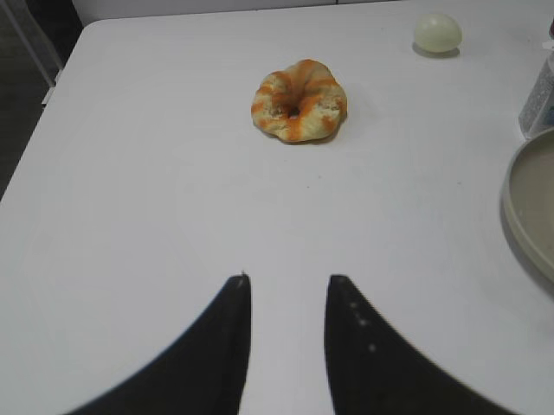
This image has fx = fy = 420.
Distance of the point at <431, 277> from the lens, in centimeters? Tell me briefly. The point at <431, 277> appears at a camera distance of 34.9 cm.
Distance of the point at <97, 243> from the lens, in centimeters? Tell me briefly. The point at <97, 243> appears at a camera distance of 37.8 cm.
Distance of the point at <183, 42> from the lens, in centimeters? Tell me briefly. The point at <183, 42> appears at a camera distance of 58.0 cm.
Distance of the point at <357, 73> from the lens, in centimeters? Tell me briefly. The point at <357, 73> appears at a camera distance of 52.5 cm.
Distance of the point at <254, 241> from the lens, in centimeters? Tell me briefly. The point at <254, 241> appears at a camera distance of 37.4 cm.
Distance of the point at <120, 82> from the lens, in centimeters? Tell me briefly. The point at <120, 82> appears at a camera distance of 52.5 cm.
